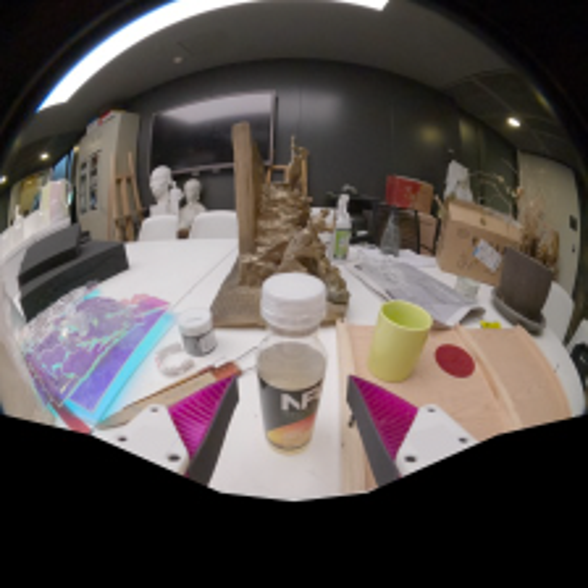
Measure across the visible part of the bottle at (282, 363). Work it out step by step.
Actual span ≈ 4.3 cm
Edges: (258, 363), (324, 363)
Span in pixels = 324 - 258 = 66 px
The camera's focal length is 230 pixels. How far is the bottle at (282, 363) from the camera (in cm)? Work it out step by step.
Distance from the camera = focal length · actual span / span in pixels = 230 · 4.3 / 66 = 15.0 cm
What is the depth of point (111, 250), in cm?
58.0
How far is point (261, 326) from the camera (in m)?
0.412
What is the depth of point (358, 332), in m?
0.407
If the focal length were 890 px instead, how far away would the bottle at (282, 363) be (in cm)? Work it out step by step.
Distance from the camera = focal length · actual span / span in pixels = 890 · 4.3 / 66 = 58.0 cm
